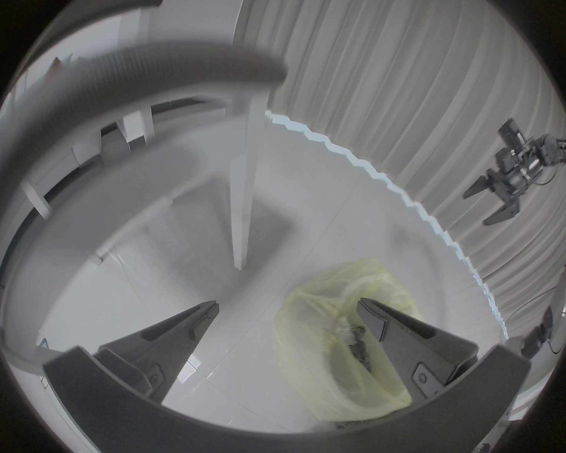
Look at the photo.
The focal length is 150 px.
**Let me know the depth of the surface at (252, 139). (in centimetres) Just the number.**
15.1

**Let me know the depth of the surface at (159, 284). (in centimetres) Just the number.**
34.2

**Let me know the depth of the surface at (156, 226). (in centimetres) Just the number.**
43.1

